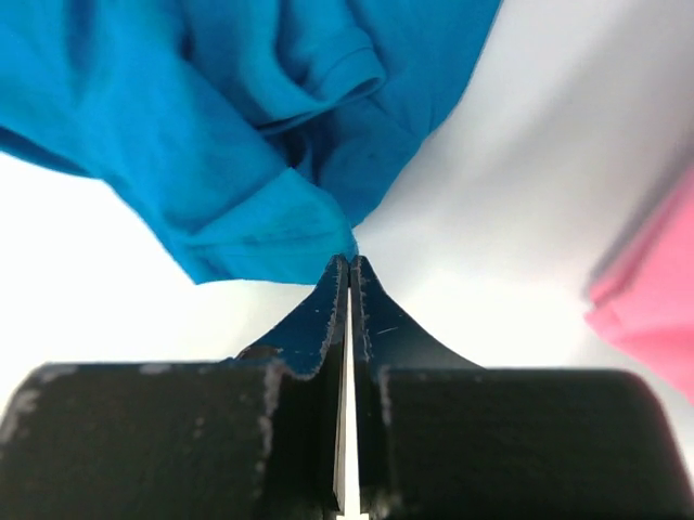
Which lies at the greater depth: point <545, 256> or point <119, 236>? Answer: point <119, 236>
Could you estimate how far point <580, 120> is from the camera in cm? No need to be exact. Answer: 18
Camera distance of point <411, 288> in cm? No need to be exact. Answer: 22
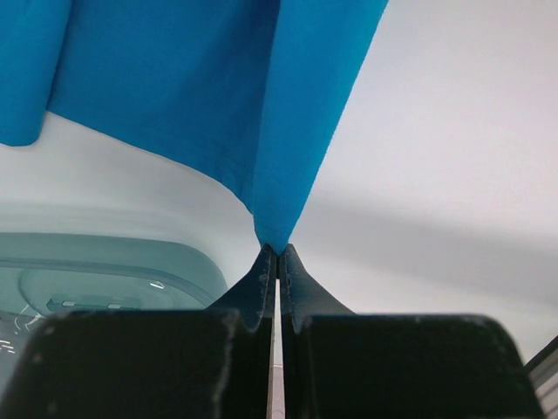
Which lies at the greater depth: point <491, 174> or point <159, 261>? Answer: point <159, 261>
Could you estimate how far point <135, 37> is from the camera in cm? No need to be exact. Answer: 23
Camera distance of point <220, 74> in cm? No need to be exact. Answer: 24
